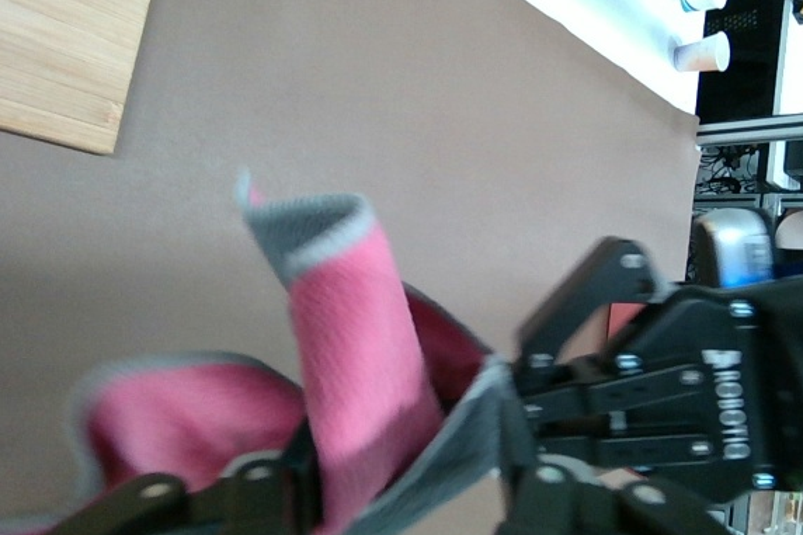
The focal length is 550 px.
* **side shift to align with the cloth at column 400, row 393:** left by 3 mm
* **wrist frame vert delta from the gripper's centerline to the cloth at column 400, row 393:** up by 25 mm
